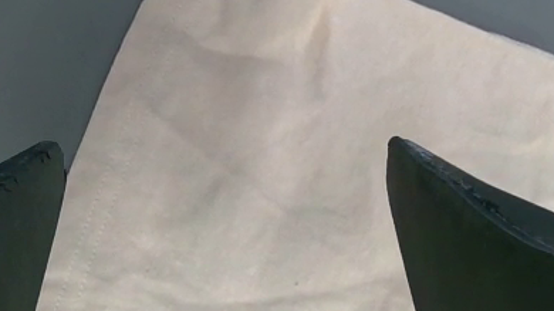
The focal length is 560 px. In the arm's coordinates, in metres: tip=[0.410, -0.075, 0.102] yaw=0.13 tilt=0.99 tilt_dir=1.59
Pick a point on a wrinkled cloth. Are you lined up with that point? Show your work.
Wrinkled cloth: pixel (226, 284)
Going straight down, the gripper lands at: (193, 152)
Offset right in the image ≈ 0.013 m
Offset up in the image ≈ -0.053 m
Image right, in the arm's axes = (cos(yaw), sin(yaw)) = (cos(0.13), sin(0.13)) = (0.992, 0.130)
Image up, in the arm's axes = (-sin(yaw), cos(yaw)) = (-0.130, 0.992)
Move = offset right · image right + offset up · image up = 0.013 · (0.992, 0.130) + (-0.053) · (-0.130, 0.992) = (0.020, -0.051) m
New position = tip + move = (0.410, -0.075) + (0.020, -0.051) = (0.430, -0.126) m
Distance to move = √(0.020² + (-0.051)²) = 0.055 m
Lined up (within 0.02 m)? 0.055 ≥ 0.02, so no
